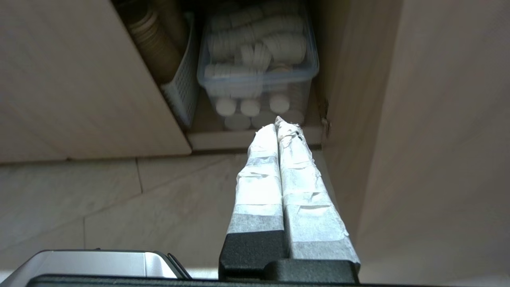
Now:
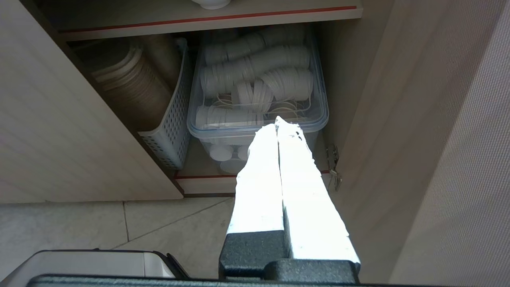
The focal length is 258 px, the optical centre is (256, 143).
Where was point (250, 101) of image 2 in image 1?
[252, 60]
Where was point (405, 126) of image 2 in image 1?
[372, 42]
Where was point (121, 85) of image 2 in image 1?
[141, 42]
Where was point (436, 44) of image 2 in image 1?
out of view
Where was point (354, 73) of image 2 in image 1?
[338, 23]
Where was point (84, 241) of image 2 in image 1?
[102, 193]
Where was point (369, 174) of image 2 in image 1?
[351, 102]
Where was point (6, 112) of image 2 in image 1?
[51, 53]
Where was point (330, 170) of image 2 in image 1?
[322, 120]
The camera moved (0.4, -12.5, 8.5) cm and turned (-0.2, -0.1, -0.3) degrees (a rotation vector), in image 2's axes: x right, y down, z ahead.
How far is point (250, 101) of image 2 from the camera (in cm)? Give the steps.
Same point in image 1: (252, 60)
Lens distortion: small
Corrected for the turn = (252, 60) rotated by (0.2, 0.1, 0.3) degrees = (253, 59)
Shift in y = 59 - 101 = -42 px
Pixels from centre = 59 - 143 = -84 px
Depth = (focal length * move down - pixels from centre * move ahead) / shift = (258 * (-12.5) - (-84) * 8.5) / (-42) = (-3225 - (-714)) / (-42) = -2511 / (-42) = 59.8 cm
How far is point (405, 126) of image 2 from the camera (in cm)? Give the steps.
Same point in image 1: (372, 42)
Lens distortion: small
Corrected for the turn = (372, 42) rotated by (0.2, 0.1, 0.3) degrees = (373, 41)
Shift in y = 41 - 126 = -85 px
Pixels from centre = 41 - 143 = -102 px
Depth = (focal length * move down - pixels from centre * move ahead) / shift = (258 * (-12.5) - (-102) * 8.5) / (-85) = (-3225 - (-867)) / (-85) = -2358 / (-85) = 27.7 cm
